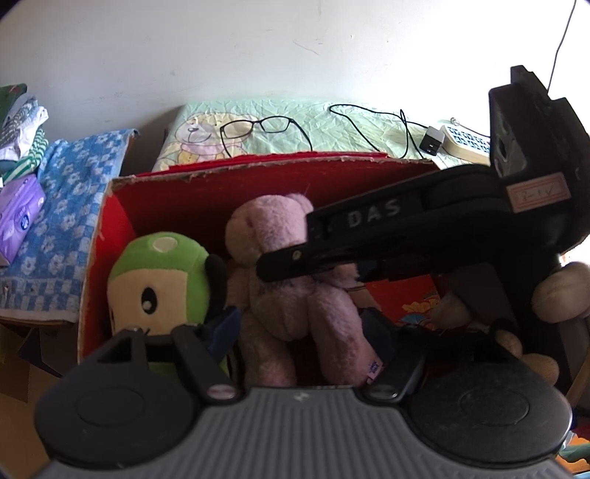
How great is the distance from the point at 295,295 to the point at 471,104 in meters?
0.793

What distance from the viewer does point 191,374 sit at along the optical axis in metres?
0.066

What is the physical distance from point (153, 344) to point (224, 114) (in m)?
0.511

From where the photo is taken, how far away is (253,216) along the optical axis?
0.591 feet

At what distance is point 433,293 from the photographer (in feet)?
0.827

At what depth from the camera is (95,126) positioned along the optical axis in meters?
0.483

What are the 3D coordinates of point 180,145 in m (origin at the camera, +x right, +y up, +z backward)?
(-0.208, 0.167, -0.409)

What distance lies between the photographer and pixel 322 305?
152 millimetres

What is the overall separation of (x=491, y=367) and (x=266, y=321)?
5.02 inches

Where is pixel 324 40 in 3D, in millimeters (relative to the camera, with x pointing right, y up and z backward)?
(44, 425, -455)

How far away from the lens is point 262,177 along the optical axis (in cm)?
21.0

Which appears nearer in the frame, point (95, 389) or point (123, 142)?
point (95, 389)

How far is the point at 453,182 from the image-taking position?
0.083m

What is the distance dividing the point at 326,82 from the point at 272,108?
0.469 ft

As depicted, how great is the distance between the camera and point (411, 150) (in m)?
0.498

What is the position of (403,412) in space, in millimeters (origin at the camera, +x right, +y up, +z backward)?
(23, -38, -51)

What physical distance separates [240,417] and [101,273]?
148 mm

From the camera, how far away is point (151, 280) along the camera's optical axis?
126mm

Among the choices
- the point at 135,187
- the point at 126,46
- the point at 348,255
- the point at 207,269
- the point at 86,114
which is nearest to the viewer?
the point at 348,255

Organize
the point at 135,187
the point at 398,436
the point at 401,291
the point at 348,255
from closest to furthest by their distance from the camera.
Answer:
1. the point at 398,436
2. the point at 348,255
3. the point at 135,187
4. the point at 401,291

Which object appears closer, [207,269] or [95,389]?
[95,389]

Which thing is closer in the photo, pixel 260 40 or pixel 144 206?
pixel 144 206

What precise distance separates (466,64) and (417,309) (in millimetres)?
669
